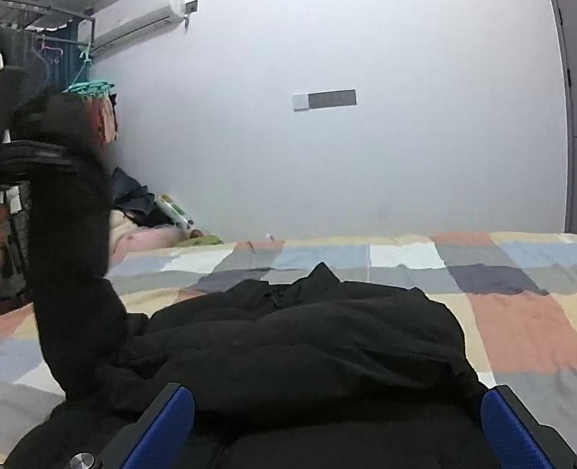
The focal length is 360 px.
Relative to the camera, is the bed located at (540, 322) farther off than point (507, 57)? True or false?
false
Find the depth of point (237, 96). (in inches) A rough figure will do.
79 inches, roughly.
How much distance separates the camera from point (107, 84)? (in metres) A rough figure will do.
Somewhere near 1.87 metres.
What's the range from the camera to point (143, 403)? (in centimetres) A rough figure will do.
That's 34 centimetres.
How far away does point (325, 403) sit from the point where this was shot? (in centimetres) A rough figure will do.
About 32 centimetres.
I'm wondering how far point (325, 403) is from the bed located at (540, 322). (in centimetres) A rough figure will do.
Straight line: 41 centimetres.
